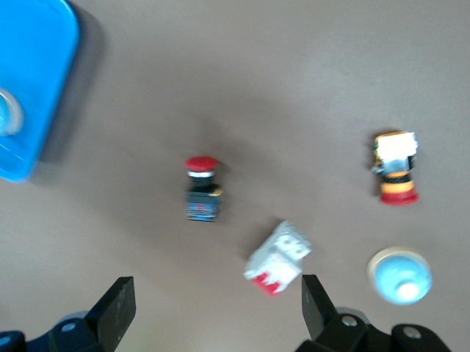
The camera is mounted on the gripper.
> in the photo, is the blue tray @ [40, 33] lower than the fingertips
No.
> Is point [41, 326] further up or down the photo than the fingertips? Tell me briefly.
In the photo, point [41, 326] appears further down.
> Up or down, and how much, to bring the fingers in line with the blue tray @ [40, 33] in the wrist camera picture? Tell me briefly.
Offset is 22cm up.
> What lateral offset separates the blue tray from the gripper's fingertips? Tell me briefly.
About 24cm to the left, I think.
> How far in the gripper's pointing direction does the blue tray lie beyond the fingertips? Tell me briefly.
Close to 23cm.
